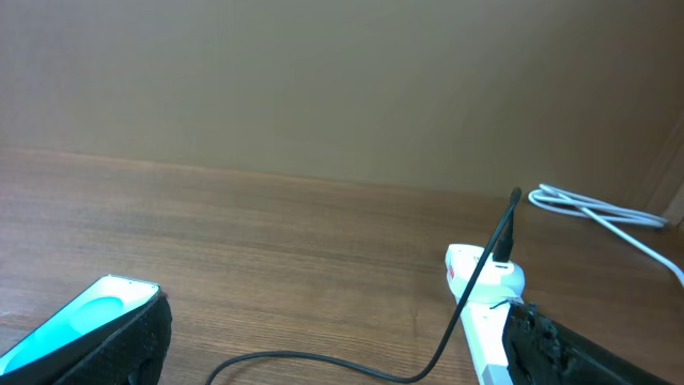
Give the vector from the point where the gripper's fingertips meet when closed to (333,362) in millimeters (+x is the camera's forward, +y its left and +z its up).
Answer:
(200, 4, -110)

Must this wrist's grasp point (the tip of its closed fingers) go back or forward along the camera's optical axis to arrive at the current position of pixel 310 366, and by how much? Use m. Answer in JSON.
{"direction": "forward", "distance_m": 0.195}

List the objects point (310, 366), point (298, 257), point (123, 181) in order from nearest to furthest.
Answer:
point (310, 366) < point (298, 257) < point (123, 181)

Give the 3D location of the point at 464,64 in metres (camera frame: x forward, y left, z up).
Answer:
(0.547, -0.199, 0.201)

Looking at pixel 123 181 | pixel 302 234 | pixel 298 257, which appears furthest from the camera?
pixel 123 181

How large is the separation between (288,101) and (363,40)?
158 millimetres

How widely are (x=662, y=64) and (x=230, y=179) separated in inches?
28.09

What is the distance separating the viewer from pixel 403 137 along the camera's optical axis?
604 mm

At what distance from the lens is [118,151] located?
0.652m

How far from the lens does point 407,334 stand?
32.9 cm

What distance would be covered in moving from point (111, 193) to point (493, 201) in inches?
24.89

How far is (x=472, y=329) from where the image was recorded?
0.320 meters

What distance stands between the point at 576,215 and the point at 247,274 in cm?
55.0

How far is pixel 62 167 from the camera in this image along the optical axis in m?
0.598

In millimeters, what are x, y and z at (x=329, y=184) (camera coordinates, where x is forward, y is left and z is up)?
(623, 16, 13)

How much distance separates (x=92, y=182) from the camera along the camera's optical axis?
557mm

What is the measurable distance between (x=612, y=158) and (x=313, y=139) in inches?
20.55

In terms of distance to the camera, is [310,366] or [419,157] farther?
[419,157]

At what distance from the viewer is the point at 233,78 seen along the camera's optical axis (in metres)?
0.580

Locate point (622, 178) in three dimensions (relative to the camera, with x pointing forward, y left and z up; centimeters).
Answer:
(60.8, -50.3, 2.4)

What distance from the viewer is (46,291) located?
13.35 inches

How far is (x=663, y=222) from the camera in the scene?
0.578 metres

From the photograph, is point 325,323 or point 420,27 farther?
point 420,27

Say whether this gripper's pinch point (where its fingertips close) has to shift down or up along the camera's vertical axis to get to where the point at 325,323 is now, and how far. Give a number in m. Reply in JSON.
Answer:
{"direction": "down", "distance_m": 0.092}

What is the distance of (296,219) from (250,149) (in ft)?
0.656

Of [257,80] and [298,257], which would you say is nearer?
[298,257]

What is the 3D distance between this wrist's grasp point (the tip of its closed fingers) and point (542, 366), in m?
0.050
